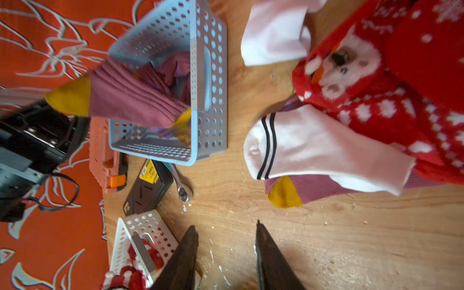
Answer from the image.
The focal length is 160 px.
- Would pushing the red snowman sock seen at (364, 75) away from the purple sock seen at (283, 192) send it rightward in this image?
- yes
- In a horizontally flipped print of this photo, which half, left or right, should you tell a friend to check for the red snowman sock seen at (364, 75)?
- left
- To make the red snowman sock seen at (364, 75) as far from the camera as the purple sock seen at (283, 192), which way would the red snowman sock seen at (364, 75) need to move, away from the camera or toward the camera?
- away from the camera
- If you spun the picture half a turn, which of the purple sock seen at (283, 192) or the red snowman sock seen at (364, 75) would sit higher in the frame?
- the purple sock
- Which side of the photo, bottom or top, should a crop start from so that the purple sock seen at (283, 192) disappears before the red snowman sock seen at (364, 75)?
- bottom
